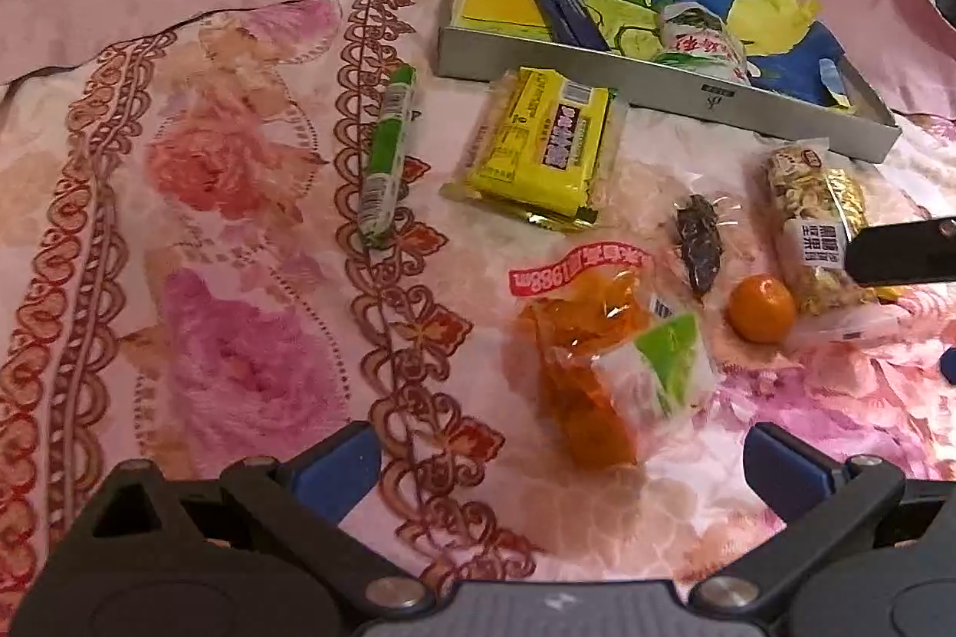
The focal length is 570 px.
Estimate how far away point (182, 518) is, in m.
0.065
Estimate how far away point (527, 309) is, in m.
0.242
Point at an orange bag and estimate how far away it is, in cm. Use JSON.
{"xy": [606, 370], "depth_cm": 17.2}
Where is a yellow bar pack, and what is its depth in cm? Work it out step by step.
Position in the image: (543, 144)
Opposite edges: (491, 129), (599, 159)
Span in pixels = sqrt((599 - 491)^2 + (159 - 129)^2) = 112 px
Real span: about 5.6 cm
Distance from the camera = focal length * real span / span in pixels = 570 * 5.6 / 112 = 28.5 cm
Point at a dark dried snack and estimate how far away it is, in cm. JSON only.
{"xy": [700, 241], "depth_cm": 29.0}
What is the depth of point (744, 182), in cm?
34.6
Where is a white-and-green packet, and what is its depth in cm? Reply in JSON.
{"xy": [700, 45], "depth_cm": 40.2}
